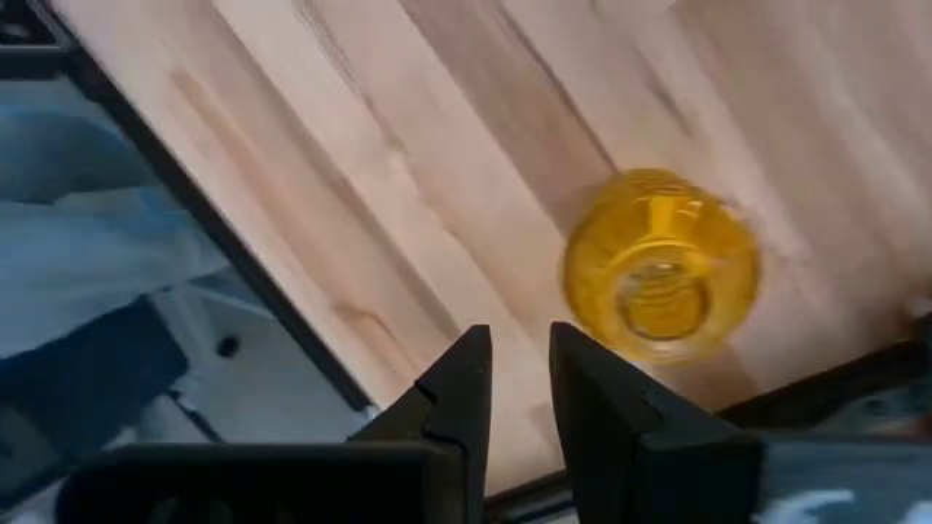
For the fingertips to be even with the yellow vase, the arm must advance 2.0 inches.
Measured left/right from the fingertips, the yellow vase sits 2.1 inches to the right.
